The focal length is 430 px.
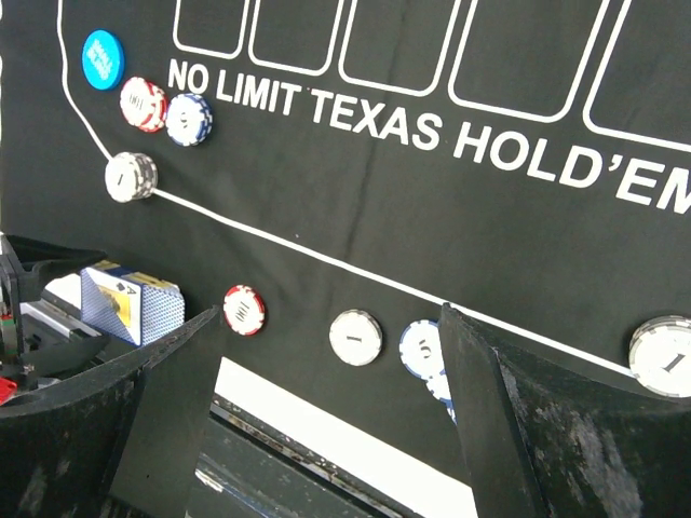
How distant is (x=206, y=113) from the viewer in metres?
0.336

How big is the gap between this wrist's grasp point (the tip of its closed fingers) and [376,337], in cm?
15.8

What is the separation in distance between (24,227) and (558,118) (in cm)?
55.1

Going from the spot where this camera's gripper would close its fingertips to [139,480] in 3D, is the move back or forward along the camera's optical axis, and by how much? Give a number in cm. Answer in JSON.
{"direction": "back", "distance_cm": 6.2}

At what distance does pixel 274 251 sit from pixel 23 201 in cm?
34.4

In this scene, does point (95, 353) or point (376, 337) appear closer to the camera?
point (376, 337)

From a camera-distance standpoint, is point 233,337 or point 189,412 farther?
point 233,337

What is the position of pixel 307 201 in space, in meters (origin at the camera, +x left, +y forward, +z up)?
(0.031, 0.319, 0.045)

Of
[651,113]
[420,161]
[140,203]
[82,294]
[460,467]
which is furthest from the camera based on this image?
[82,294]

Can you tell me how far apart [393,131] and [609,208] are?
5.44 inches

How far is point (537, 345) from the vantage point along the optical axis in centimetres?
26.5

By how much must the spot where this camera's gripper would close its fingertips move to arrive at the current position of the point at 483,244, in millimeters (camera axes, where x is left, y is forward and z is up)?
(-92, 120, 30)

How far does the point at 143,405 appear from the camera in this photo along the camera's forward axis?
89 millimetres

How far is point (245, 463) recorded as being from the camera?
0.395m

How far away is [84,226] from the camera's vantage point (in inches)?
17.14

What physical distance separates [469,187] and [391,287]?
0.087 meters

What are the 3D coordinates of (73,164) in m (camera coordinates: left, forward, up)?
(0.280, 0.427, 0.099)

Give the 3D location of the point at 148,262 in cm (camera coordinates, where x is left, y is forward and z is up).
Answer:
(19.1, 40.3, -0.1)

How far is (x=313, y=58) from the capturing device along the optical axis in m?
0.298

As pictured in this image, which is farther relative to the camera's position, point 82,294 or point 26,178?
point 26,178

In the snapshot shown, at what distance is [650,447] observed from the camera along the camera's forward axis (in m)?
0.049

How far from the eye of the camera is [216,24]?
0.328 metres

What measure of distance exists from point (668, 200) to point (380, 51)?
191mm

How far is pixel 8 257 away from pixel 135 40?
0.209 m

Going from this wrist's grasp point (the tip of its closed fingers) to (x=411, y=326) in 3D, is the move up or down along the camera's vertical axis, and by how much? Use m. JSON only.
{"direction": "down", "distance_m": 0.026}

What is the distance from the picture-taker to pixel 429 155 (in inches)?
10.82

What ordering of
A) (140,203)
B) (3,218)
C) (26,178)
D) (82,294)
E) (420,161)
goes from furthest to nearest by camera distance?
(3,218) > (26,178) > (82,294) > (140,203) > (420,161)
